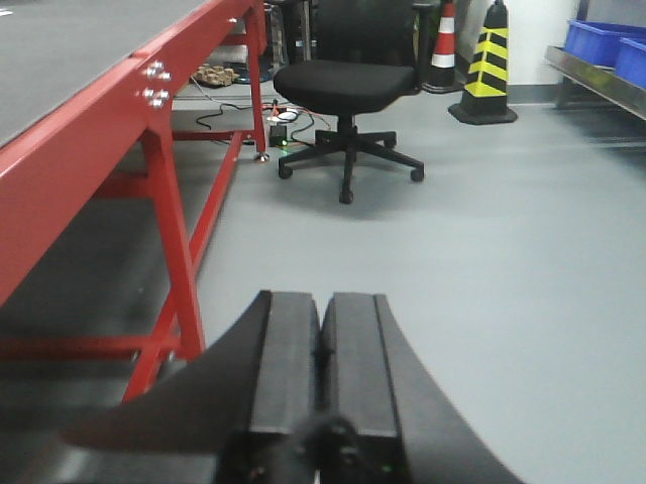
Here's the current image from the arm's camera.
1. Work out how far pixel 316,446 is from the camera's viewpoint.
Roughly 7.8 centimeters
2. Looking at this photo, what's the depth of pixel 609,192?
Roughly 203.9 centimeters
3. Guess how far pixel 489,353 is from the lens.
Roughly 130.2 centimeters
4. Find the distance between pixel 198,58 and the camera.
Roughly 120.0 centimeters
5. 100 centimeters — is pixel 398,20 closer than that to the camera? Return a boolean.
False
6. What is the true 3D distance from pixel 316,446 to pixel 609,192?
Roughly 228.7 centimeters
